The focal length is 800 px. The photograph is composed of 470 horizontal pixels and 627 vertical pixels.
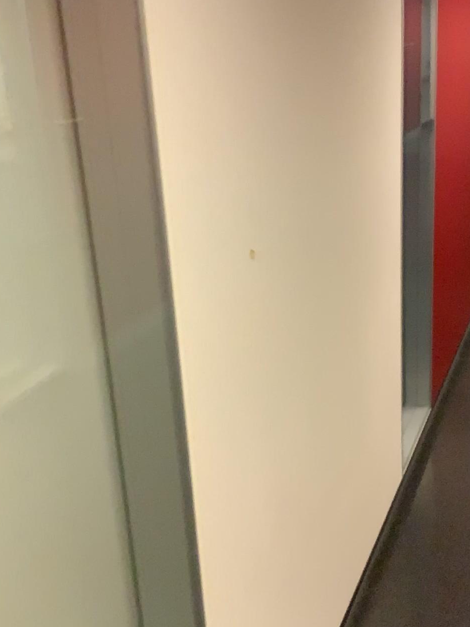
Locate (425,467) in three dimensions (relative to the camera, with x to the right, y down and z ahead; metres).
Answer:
(0.61, 0.50, 2.57)

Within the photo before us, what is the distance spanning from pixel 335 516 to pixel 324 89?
0.90m

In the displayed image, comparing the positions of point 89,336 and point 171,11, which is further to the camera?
point 89,336

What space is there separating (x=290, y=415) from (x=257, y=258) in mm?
344

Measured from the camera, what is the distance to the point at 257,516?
51.8 inches

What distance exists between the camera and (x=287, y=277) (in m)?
1.38

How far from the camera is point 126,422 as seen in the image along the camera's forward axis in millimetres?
1069

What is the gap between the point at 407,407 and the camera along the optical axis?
94.9 inches

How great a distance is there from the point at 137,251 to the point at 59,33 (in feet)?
0.86

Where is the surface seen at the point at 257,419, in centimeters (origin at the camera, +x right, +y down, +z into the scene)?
(4, 17, 128)

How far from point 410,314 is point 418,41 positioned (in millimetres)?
776

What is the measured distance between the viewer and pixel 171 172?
3.12ft

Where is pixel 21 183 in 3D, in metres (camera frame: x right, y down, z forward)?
(-0.23, -0.14, 0.87)

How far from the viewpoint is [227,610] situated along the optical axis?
1242 millimetres

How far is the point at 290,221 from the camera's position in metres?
1.38

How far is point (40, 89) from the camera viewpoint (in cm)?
88

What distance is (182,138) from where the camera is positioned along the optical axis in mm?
972

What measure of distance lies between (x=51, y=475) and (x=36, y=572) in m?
0.11

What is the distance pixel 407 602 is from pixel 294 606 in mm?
583
